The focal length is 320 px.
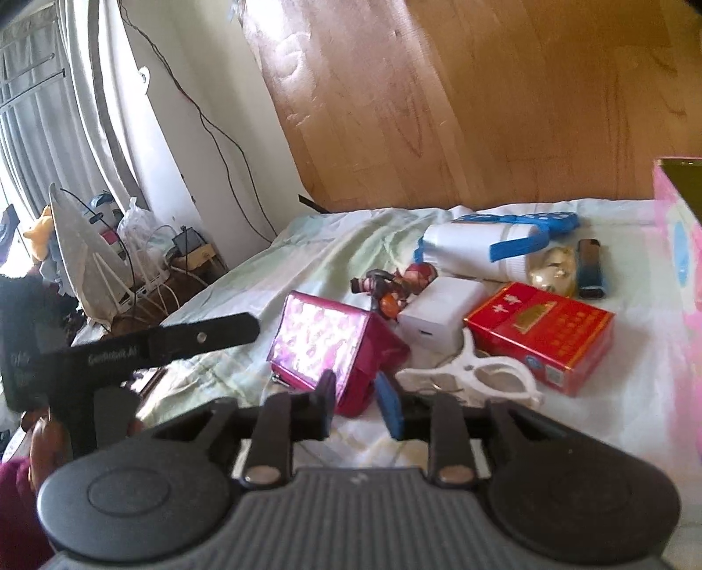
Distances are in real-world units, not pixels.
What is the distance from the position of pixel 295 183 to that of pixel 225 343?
544mm

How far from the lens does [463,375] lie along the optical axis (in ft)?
0.567

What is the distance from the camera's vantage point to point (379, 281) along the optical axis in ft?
0.820

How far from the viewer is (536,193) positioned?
37.6cm

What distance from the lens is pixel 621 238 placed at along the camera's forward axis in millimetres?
239

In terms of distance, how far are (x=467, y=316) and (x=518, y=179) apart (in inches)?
11.05

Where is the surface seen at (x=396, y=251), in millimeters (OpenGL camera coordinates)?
(45, 59, -386)

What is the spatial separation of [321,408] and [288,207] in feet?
2.250

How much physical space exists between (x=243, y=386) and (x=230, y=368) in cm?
3.9

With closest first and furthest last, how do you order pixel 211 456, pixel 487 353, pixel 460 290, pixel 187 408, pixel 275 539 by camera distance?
1. pixel 275 539
2. pixel 211 456
3. pixel 487 353
4. pixel 460 290
5. pixel 187 408

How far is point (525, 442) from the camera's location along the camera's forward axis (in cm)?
6.2

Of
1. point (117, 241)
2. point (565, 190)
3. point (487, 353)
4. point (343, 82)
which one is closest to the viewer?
point (487, 353)

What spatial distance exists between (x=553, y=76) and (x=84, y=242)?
90.8 centimetres

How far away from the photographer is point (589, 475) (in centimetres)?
4.6

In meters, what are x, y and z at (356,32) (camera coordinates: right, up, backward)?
(-0.003, 0.390, -0.356)

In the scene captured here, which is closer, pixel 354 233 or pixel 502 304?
pixel 502 304

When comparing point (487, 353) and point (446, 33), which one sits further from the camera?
point (446, 33)

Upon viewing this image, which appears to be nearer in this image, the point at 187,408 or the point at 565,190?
the point at 187,408

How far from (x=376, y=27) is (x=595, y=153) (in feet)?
1.096

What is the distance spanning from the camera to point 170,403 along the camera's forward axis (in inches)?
10.89

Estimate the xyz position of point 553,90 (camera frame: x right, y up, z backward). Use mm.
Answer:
(228, 247, -271)

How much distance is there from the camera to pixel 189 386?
286mm

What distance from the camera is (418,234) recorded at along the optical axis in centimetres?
41.2
